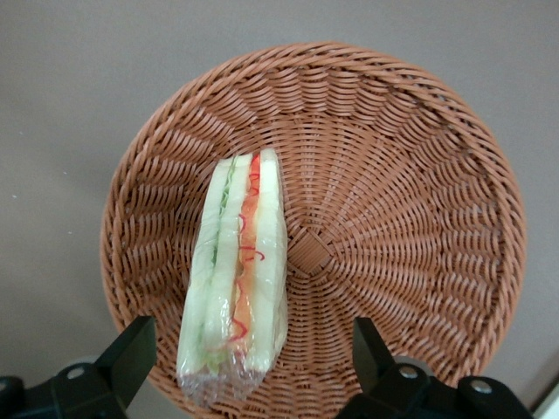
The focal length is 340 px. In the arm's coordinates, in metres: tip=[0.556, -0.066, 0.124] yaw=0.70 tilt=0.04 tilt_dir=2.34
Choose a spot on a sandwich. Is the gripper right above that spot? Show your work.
Sandwich: at (237, 279)
Going straight down, the gripper lands at: (258, 311)
Offset right in the picture: about -0.012 m
Offset up in the picture: about 0.013 m
Picture right, in the arm's axes = (cos(yaw), sin(yaw)) = (cos(0.70), sin(0.70)) = (0.765, 0.644)
Picture up, in the arm's axes = (-sin(yaw), cos(yaw)) = (-0.644, 0.765)
Move = offset right * picture right + offset up * picture up = -0.012 * (0.765, 0.644) + 0.013 * (-0.644, 0.765) = (-0.018, 0.002) m
New position = tip + move = (0.556, -0.066) + (-0.018, 0.002) = (0.538, -0.064) m
Length of the move = sqrt((-0.018)^2 + 0.002^2) = 0.018 m
Lined up (within 0.02 m)? 0.018 < 0.02, so yes
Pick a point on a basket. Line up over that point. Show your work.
Basket: at (411, 218)
Going straight down, the gripper lands at: (258, 311)
Offset right in the picture: about 0.115 m
Offset up in the picture: about 0.034 m
Picture right, in the arm's axes = (cos(yaw), sin(yaw)) = (cos(0.70), sin(0.70)) = (0.765, 0.644)
Picture up, in the arm's axes = (-sin(yaw), cos(yaw)) = (-0.644, 0.765)
Move = offset right * picture right + offset up * picture up = 0.115 * (0.765, 0.644) + 0.034 * (-0.644, 0.765) = (0.066, 0.100) m
New position = tip + move = (0.556, -0.066) + (0.066, 0.100) = (0.622, 0.034) m
Length of the move = sqrt(0.066^2 + 0.100^2) = 0.120 m
Lined up before moving (within 0.02 m)? 0.120 >= 0.02, so no
